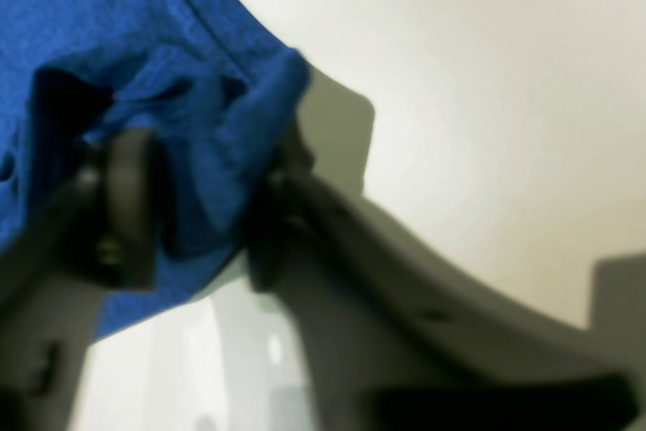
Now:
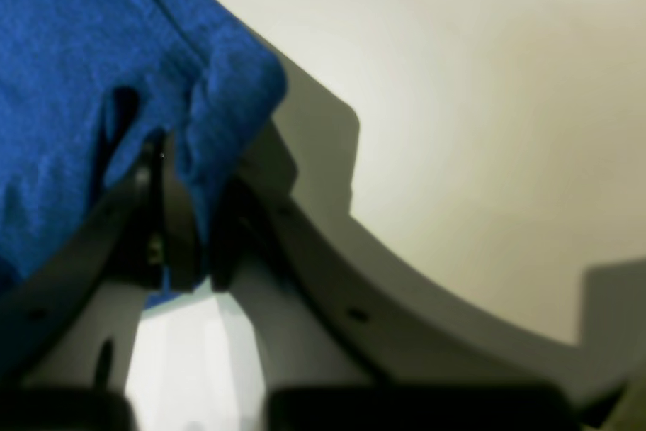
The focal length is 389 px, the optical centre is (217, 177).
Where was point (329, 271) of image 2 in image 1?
on the gripper
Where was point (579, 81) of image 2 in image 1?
out of view
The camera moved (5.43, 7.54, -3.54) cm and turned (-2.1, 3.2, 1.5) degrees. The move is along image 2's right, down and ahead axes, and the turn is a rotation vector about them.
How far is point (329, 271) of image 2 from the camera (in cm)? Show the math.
In image 1: it moves with the camera, so can't triangulate
Depth by eye ≈ 6.8 cm
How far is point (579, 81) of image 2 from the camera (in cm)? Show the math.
In image 1: out of view, so can't triangulate
Depth by eye ≈ 9.6 cm
